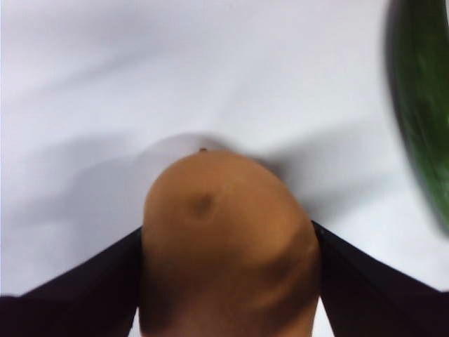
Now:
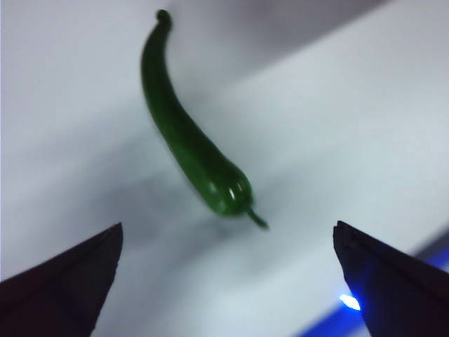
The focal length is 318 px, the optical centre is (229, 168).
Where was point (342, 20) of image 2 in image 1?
out of view
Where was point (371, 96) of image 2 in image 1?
out of view
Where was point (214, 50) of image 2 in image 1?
out of view
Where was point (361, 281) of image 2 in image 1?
on the gripper
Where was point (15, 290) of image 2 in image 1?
on the gripper
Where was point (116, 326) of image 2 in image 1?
on the gripper
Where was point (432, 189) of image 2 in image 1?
out of view
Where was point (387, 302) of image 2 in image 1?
on the gripper
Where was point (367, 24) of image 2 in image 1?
out of view
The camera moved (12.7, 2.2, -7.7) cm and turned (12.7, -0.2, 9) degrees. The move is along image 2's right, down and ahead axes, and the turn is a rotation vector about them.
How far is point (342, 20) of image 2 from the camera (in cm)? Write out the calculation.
Match in image 1: out of view, so can't triangulate
Depth by eye ≈ 26.6 cm
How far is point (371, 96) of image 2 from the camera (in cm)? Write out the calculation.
Match in image 1: out of view, so can't triangulate
Depth by eye ≈ 25.8 cm
